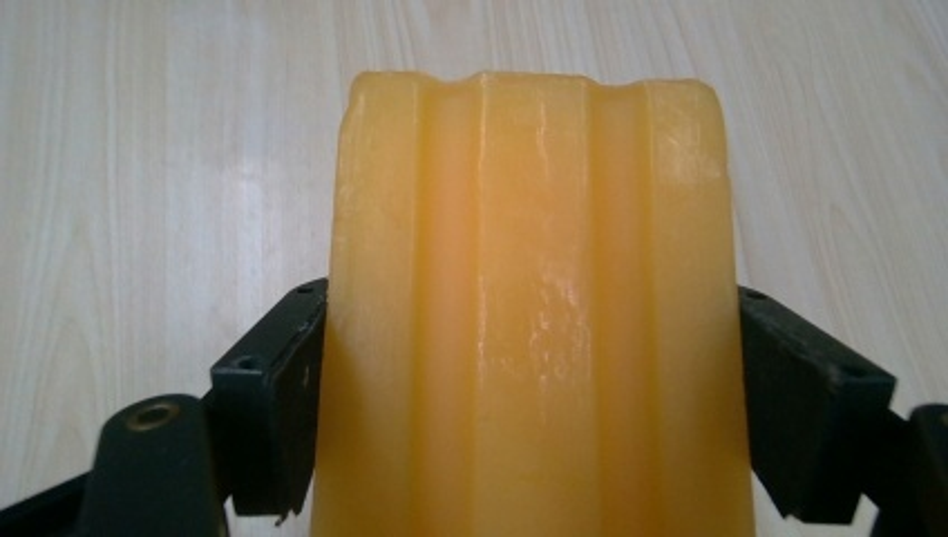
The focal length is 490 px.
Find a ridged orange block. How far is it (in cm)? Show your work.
Position in the image: (531, 403)
Edges: (329, 305), (736, 305)
Size in pixels = 736 − 329 = 407 px
True size ≈ 6.6 cm
Depth = focal length × true size ÷ size in pixels = 490 × 6.6 ÷ 407 = 7.9 cm
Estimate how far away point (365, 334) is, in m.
0.077
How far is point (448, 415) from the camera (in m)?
0.074
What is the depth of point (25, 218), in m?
0.214
